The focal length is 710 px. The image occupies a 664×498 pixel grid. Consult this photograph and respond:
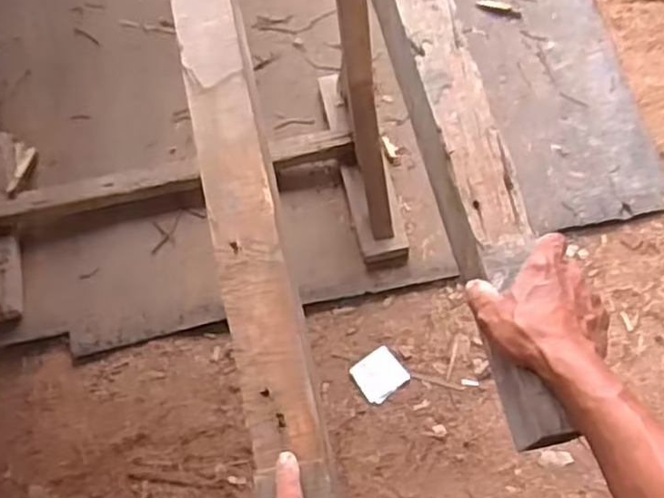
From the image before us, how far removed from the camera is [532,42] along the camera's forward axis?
72.66 inches

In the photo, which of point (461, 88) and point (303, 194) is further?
point (303, 194)

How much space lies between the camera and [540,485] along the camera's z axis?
136.8 centimetres

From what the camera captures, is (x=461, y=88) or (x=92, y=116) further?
(x=92, y=116)

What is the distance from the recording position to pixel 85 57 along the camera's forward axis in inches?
75.84

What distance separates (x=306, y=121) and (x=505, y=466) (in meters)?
0.911

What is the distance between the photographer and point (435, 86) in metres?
0.707

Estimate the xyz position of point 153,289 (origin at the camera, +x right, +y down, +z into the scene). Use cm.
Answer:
(-37.6, 9.5, 155.4)

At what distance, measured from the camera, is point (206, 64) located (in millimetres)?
734

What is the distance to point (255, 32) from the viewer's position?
1895mm

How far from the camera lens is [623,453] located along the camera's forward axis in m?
0.447

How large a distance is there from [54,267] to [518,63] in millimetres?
1174

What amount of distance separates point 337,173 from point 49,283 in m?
0.664

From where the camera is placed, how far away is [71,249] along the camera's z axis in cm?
159.1

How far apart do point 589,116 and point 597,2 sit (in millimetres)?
373

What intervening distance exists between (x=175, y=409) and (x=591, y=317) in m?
1.097

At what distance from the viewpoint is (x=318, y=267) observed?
5.015 ft

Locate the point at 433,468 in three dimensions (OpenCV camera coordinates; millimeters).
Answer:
(208, 450, 1393)

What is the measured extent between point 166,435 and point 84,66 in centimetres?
97.3

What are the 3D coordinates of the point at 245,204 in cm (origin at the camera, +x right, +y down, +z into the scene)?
(-7.6, -3.5, 66.6)
